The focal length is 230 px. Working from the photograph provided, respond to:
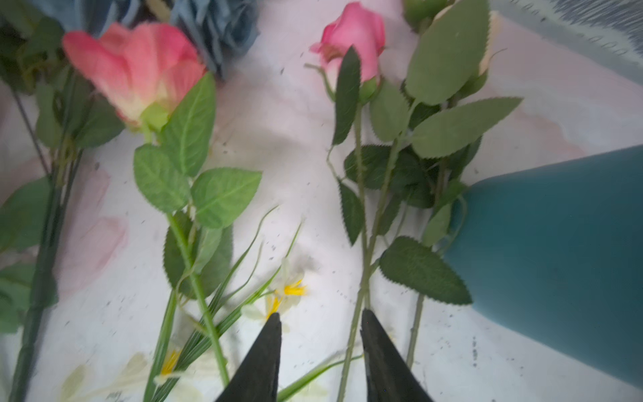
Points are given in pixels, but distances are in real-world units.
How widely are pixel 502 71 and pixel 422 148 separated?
12.6 cm

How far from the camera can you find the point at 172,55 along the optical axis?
0.131m

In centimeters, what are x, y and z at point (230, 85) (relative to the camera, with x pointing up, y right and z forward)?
(8.8, -7.5, 19.1)

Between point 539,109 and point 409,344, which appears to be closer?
point 409,344

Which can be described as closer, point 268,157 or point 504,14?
point 268,157

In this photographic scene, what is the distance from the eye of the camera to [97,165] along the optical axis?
0.182 meters

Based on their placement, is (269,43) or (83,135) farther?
(269,43)

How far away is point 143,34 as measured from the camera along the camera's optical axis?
4.81 inches

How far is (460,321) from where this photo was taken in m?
0.170

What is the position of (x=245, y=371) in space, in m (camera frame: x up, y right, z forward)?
(-0.047, -0.021, 0.065)

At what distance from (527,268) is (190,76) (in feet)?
0.676

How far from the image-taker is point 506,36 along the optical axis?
0.655 feet

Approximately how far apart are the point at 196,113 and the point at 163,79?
0.094ft

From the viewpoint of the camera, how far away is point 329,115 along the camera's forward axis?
0.619 feet

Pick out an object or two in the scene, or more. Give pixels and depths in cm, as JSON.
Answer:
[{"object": "counter", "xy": [285, 139], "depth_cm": 18.6}, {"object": "blue vase", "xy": [557, 243], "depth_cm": 9.1}]

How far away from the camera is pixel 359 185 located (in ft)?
0.544

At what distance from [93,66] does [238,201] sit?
11.0 centimetres

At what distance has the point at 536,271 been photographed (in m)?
0.099
